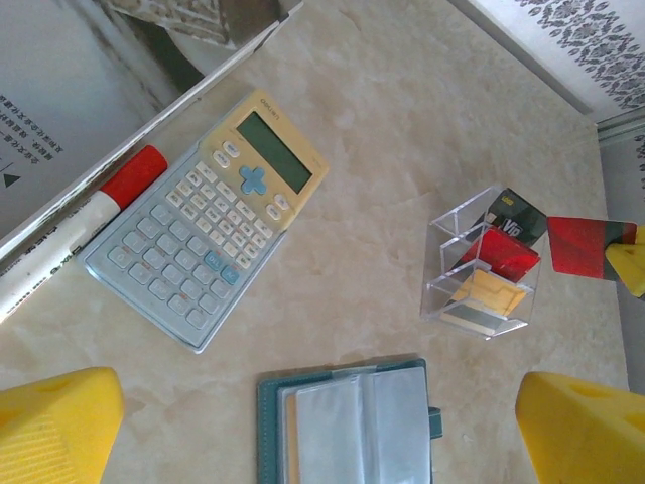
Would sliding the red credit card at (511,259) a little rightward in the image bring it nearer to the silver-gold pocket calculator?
No.
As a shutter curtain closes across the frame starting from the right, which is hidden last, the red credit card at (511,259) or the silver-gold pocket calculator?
The silver-gold pocket calculator.
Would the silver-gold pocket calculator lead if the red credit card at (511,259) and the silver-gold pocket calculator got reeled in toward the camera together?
Yes.
